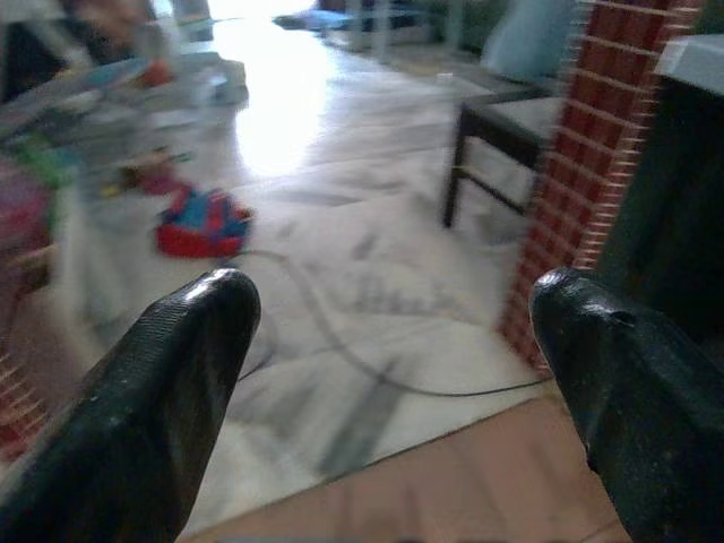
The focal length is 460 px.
Q: Depth of point (230,242) from the viewer?
a: 271 centimeters
b: 128 centimeters
A: b: 128 centimeters
Q: Find the depth of point (253,315).
a: 5 centimeters
b: 19 centimeters
c: 10 centimeters
d: 3 centimeters
A: c: 10 centimeters
Q: how far is it point (253,315) to point (230,242)
a: 210 centimeters
b: 124 centimeters
A: b: 124 centimeters
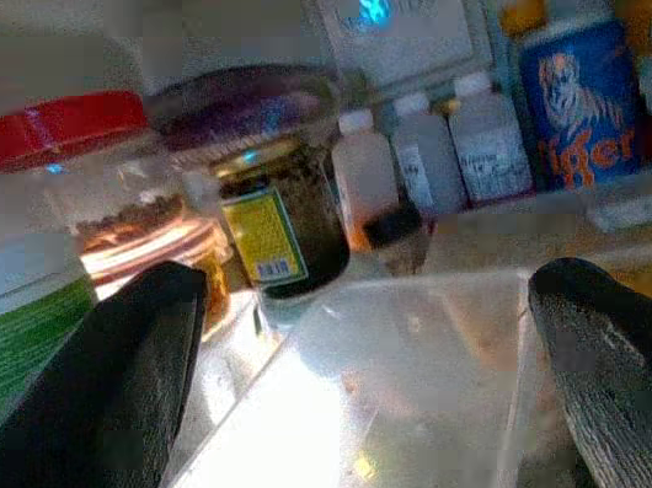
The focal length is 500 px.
Q: Depth of the red-lidded jar at (70,166) from the viewer?
a: 14 centimeters
b: 28 centimeters
c: 7 centimeters
A: b: 28 centimeters
Q: Find the depth of the yellow label at (277,224).
a: 17 centimeters
b: 27 centimeters
A: b: 27 centimeters
Q: how far is it point (318,5) to the red-lidded jar at (70,166)
a: 39 centimeters
b: 23 centimeters
A: b: 23 centimeters
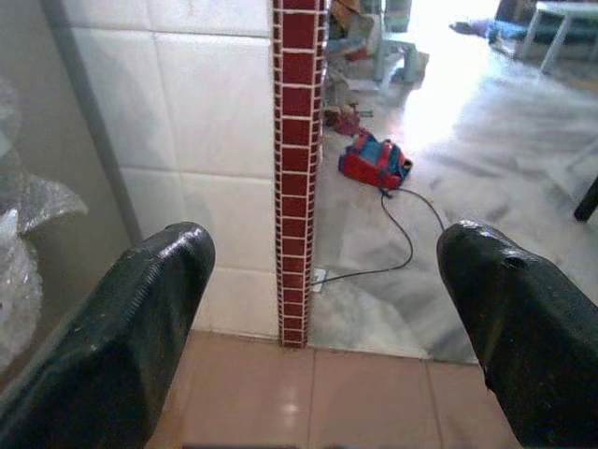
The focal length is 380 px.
Q: Depth of the white tiled wall at (215,140) from the viewer?
a: 61 centimeters
b: 29 centimeters
A: a: 61 centimeters
Q: Find the depth of point (255,156).
a: 39 centimeters
b: 63 centimeters
A: b: 63 centimeters
Q: how far is it the red tile column at (299,169) to the white tiled wall at (215,140)
a: 28 centimeters
b: 4 centimeters
c: 7 centimeters
d: 14 centimeters
A: d: 14 centimeters
